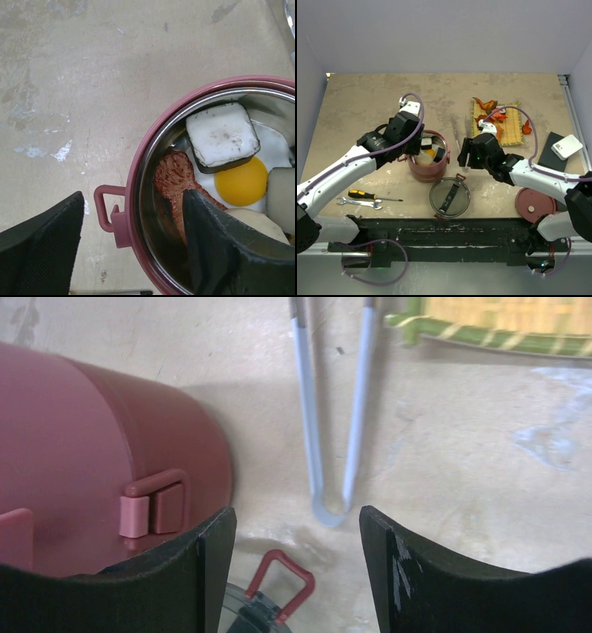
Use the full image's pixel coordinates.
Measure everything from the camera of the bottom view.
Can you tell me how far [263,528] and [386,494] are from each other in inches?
3.76

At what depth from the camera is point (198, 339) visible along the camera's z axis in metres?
0.240

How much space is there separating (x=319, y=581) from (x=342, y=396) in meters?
0.131

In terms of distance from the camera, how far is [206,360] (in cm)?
23.9

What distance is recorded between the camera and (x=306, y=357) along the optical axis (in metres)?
0.200

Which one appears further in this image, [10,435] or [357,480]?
[357,480]

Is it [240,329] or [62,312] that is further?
[62,312]

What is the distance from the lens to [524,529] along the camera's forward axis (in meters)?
0.172

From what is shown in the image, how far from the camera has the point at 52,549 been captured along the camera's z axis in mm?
109

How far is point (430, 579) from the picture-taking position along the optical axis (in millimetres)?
72

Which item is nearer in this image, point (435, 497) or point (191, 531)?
point (191, 531)

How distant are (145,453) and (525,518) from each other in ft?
0.685

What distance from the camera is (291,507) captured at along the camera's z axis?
222 mm

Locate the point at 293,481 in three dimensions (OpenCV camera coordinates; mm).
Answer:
(-6, 9, 220)

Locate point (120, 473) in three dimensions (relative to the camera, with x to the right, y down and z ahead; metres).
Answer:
(-0.080, 0.002, 0.133)

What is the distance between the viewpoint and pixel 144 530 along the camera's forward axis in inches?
5.39
